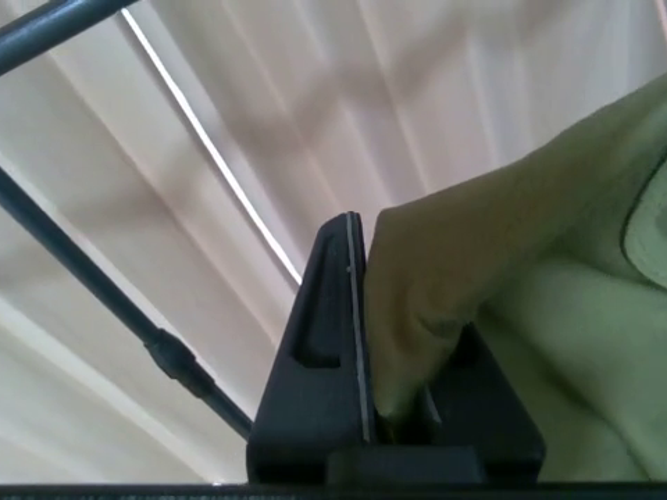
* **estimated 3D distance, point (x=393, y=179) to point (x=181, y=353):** 14.6 in
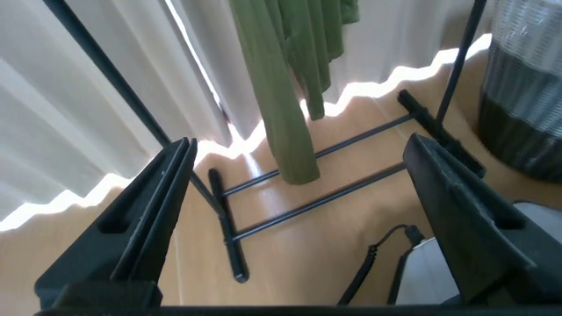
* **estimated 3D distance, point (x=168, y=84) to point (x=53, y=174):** 18.5 in
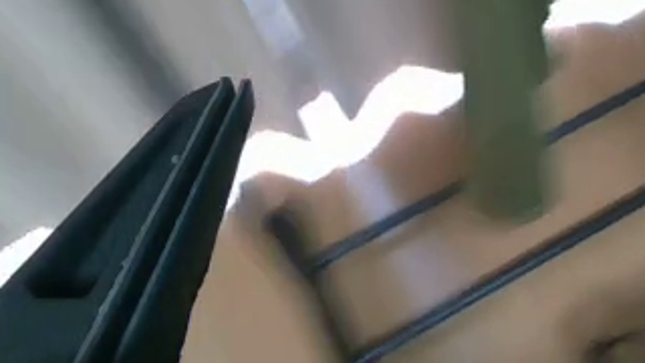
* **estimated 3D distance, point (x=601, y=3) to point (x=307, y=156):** 19.8 in
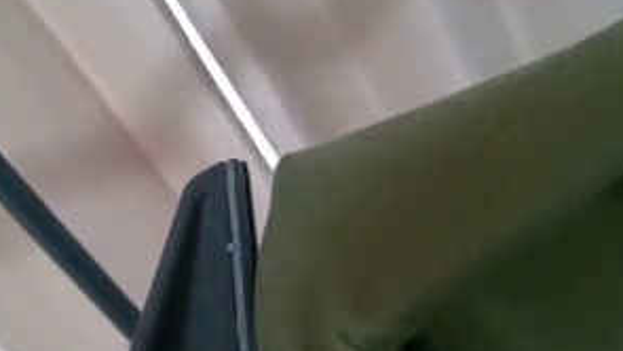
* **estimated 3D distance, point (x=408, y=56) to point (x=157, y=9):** 8.3 in
